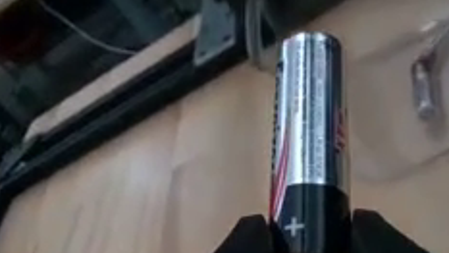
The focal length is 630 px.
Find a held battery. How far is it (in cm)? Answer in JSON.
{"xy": [309, 155], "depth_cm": 10.7}
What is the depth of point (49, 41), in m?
3.598
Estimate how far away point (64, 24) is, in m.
2.986
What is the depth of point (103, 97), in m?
0.739
